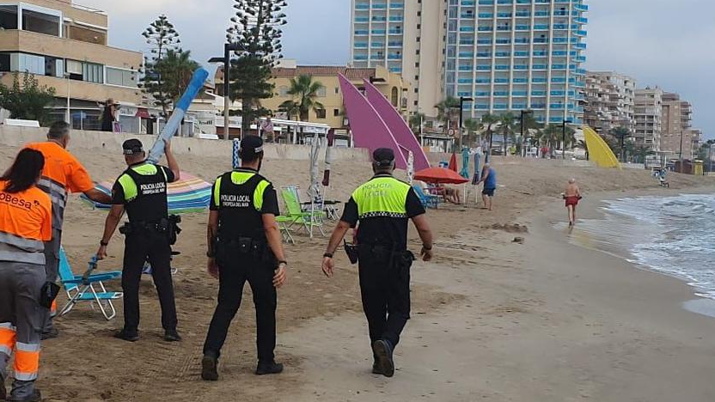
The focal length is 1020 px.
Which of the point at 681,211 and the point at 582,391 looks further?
the point at 681,211

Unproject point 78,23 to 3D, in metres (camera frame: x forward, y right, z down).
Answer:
(60.73, -16.72, -10.62)

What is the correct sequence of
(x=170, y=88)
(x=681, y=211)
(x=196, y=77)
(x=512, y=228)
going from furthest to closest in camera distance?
(x=170, y=88) → (x=681, y=211) → (x=512, y=228) → (x=196, y=77)

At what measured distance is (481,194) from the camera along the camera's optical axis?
33540 mm

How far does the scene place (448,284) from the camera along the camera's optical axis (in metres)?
12.9

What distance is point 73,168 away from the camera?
285 inches

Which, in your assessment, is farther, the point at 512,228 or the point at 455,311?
the point at 512,228

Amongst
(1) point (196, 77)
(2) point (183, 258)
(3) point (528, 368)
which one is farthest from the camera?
(2) point (183, 258)

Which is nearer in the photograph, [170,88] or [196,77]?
[196,77]

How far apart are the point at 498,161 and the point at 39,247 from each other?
71447 mm

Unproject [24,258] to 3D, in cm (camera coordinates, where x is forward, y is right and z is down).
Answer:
(565, -190, 32)

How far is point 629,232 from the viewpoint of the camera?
29.8 metres

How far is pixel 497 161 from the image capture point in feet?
248

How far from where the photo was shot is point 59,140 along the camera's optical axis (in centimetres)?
769

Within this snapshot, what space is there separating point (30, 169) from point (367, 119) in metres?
16.8

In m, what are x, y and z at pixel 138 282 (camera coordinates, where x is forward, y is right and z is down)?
(7.92, -1.73, 0.64)

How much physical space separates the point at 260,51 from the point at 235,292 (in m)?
45.8

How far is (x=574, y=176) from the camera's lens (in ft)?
270

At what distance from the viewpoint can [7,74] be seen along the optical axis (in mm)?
53290

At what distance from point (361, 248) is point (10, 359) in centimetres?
248

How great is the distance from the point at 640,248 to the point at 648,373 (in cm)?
1601

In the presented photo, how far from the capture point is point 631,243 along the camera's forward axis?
2518cm

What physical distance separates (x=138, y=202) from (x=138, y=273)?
0.57 meters
